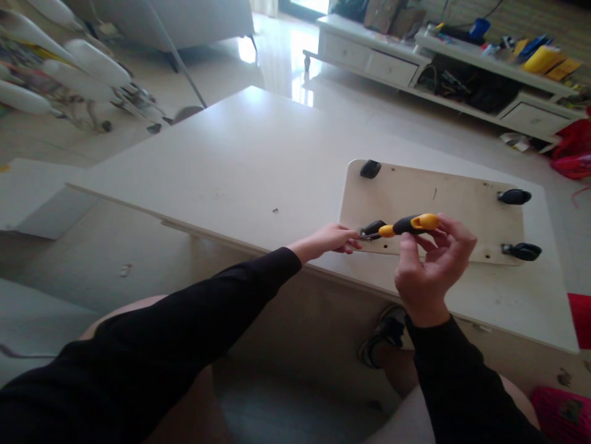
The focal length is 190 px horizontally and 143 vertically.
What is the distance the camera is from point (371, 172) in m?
0.380

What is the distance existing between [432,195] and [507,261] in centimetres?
28.2

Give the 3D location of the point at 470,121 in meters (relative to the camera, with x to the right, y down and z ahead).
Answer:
(1.457, -1.122, 1.342)

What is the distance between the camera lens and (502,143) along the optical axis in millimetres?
1281

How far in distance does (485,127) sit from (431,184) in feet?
6.141

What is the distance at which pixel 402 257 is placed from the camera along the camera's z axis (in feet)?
0.641

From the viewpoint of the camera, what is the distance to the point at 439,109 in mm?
1387

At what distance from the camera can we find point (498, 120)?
47.17 inches

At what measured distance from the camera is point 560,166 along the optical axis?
112.1cm

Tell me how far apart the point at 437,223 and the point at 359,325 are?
0.791m

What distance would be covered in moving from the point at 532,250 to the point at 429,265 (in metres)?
0.392

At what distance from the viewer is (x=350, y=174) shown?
42.5 centimetres

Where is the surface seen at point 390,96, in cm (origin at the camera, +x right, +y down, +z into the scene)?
(77.6, -135.4, 145.4)

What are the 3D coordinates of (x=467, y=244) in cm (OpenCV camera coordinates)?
(16.1, 2.8, 14.8)

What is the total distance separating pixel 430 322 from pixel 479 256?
34.0 centimetres

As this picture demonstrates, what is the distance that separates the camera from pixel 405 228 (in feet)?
0.700

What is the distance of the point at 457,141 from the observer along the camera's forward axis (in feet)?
3.695
